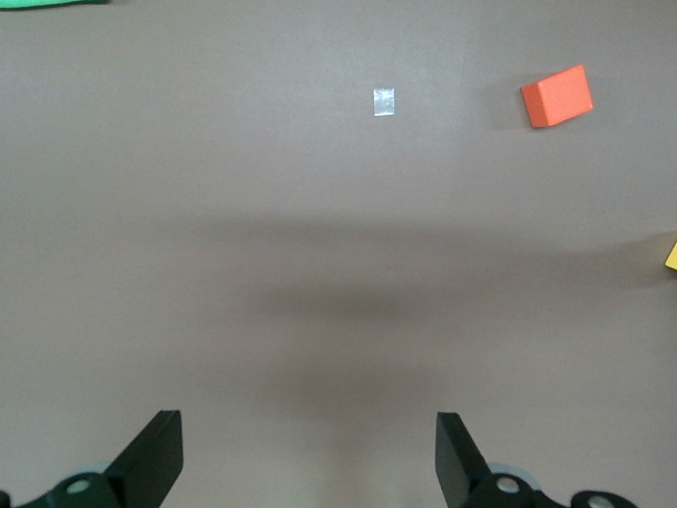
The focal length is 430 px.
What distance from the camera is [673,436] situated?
2.037 feet

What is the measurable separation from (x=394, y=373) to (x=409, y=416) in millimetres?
74

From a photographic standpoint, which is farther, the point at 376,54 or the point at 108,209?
the point at 108,209

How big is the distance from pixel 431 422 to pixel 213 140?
19.32 inches

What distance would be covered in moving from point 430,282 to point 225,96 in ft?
1.127

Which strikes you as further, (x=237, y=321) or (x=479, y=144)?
(x=237, y=321)

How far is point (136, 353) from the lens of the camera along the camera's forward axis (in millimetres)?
610

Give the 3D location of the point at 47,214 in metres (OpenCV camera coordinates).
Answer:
(-0.380, -0.052, 0.558)

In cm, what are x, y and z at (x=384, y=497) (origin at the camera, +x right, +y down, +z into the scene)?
(7.2, 38.2, 66.8)

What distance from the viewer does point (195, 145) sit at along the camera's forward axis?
0.528 metres

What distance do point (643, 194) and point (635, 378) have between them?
0.852 feet

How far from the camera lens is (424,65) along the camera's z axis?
49.4 centimetres

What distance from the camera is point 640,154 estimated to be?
0.514m

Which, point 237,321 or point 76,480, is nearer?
point 76,480

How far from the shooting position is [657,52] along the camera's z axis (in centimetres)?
48.3

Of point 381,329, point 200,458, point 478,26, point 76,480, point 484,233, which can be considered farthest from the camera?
point 200,458

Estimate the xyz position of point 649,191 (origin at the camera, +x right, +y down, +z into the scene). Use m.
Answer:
(0.381, -0.077, 0.525)

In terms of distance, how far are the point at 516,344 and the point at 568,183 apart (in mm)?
223

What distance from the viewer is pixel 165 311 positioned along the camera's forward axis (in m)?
0.591

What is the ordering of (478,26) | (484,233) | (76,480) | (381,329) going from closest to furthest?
(76,480), (478,26), (484,233), (381,329)

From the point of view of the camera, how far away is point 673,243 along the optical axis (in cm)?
54.1

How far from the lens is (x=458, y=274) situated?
56.3 cm

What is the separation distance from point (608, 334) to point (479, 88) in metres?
0.372
